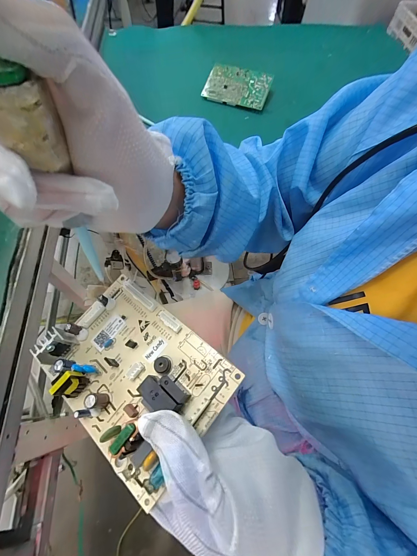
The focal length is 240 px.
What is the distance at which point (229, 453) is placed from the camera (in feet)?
0.519

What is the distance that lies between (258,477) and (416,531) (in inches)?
3.89

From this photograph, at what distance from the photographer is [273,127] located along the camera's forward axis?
552 mm

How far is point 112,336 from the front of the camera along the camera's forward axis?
199 mm

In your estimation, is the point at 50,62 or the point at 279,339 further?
the point at 279,339

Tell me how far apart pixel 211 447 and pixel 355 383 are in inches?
4.54

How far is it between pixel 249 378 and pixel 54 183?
35.2cm

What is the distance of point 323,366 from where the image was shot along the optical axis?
7.78 inches

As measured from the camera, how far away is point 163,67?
2.075 feet

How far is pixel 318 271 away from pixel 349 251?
3.0 centimetres

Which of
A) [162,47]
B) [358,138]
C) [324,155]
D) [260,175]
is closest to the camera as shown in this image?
[358,138]

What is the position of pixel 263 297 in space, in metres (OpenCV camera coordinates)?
(0.097, 0.035, 0.427)

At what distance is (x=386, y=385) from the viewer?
0.165 meters

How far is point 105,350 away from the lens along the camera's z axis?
0.194 meters

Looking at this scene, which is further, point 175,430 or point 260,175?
point 260,175

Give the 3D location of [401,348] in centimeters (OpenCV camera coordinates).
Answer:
(12.0, 4.4, 14.9)

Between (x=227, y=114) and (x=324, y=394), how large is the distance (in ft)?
1.851

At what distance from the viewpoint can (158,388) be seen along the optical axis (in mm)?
160

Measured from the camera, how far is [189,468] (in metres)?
0.129

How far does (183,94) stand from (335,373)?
2.811 feet

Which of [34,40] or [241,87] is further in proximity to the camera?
[241,87]

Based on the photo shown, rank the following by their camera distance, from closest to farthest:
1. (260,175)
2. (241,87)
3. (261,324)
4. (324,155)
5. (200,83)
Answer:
(324,155) < (260,175) < (261,324) < (241,87) < (200,83)

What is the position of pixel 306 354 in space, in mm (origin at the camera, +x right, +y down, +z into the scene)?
(84, 66, 207)
